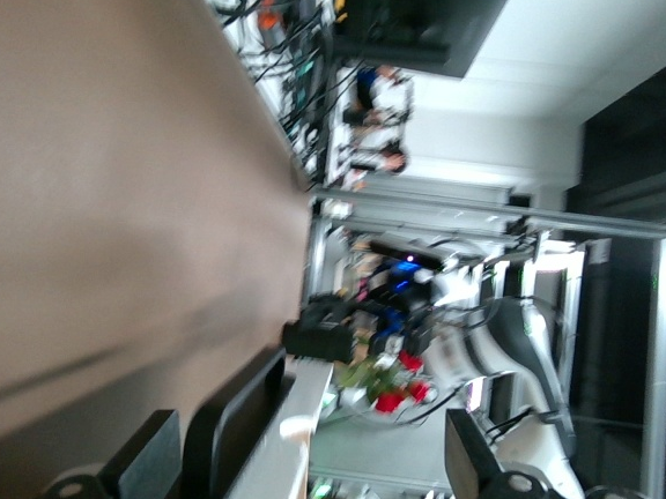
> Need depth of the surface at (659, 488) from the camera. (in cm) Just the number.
132.7
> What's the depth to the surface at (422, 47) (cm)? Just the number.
96.9
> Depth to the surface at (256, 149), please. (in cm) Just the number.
76.6
